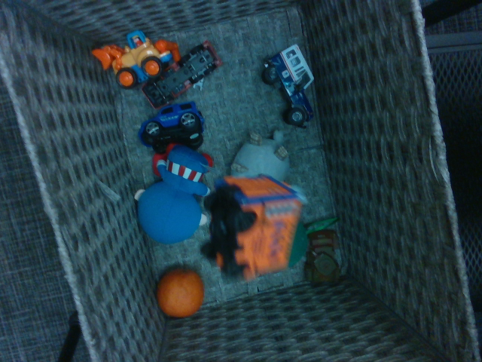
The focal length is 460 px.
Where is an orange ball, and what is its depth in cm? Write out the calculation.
Position in the image: (181, 292)
Endpoints: (180, 268), (180, 317)
Apparent size = 317 − 268 = 49 px
Actual size ≈ 4.6 cm
Depth = focal length × actual size / apparent size = 460 × 4.6 / 49 = 43.2 cm
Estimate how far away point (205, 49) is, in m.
0.416
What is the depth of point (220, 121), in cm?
44.0
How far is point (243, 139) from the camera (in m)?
0.445
